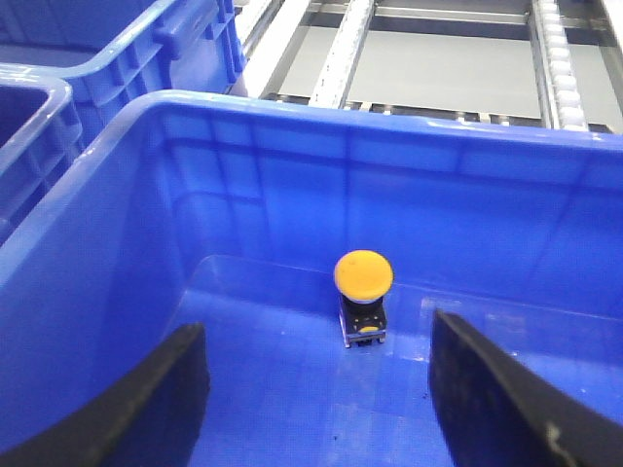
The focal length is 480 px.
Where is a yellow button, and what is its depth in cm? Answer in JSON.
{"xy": [364, 274], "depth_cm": 30.2}
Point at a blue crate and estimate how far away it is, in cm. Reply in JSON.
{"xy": [212, 209], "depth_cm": 36.5}
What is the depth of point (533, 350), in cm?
34.0
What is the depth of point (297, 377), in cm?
33.5
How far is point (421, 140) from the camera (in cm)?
27.4
